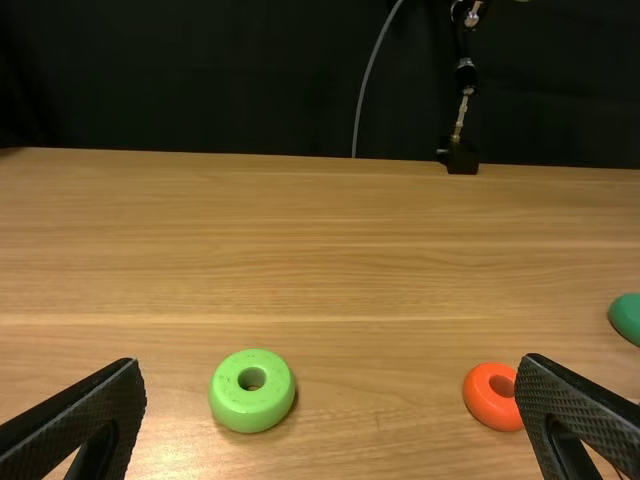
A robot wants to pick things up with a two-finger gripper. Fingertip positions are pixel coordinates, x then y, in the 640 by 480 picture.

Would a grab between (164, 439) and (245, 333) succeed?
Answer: No

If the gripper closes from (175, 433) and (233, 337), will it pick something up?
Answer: No

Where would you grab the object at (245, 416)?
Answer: [[191, 403], [310, 390]]

